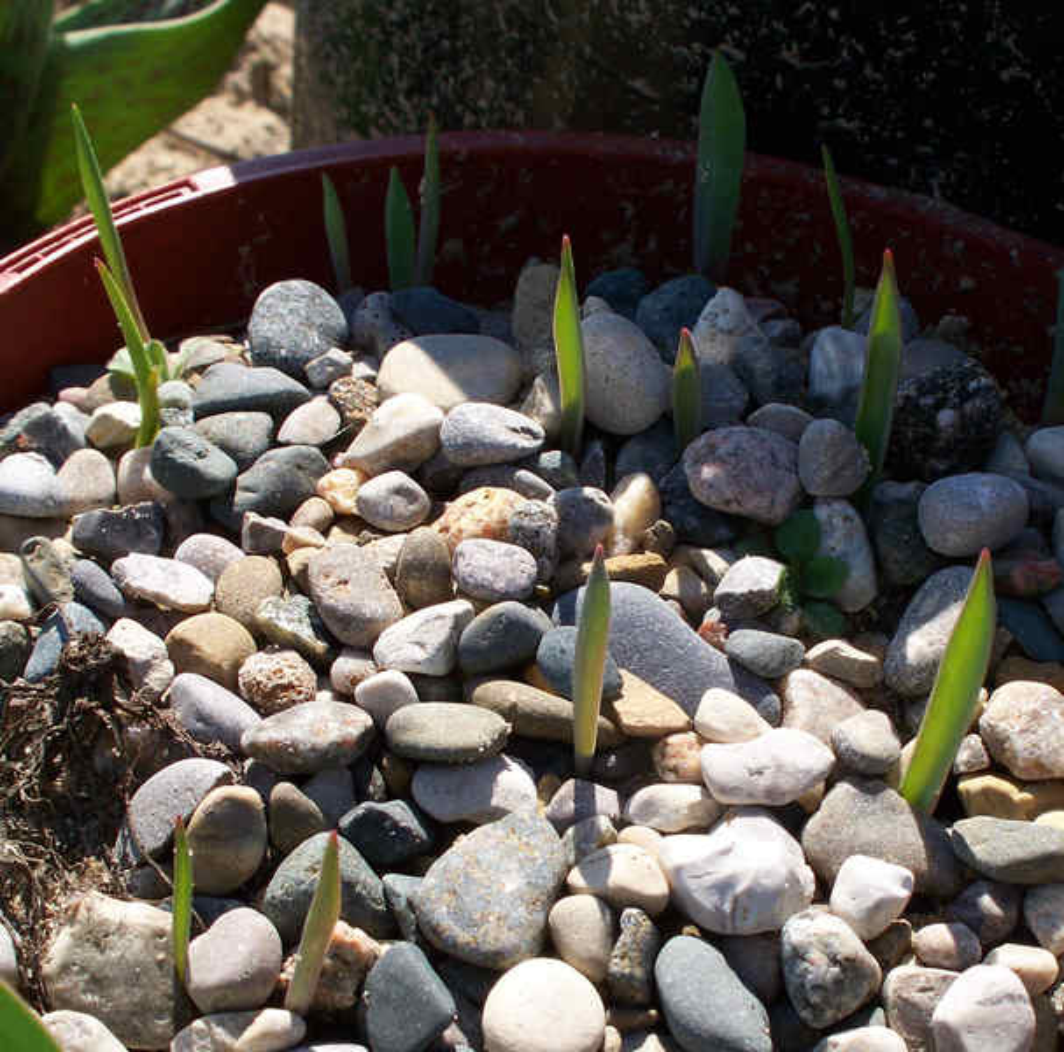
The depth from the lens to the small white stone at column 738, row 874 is 56 cm.
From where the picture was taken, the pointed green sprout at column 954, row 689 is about 55 cm away.
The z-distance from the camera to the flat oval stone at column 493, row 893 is 56 cm.
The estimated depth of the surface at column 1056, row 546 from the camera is 64 cm.
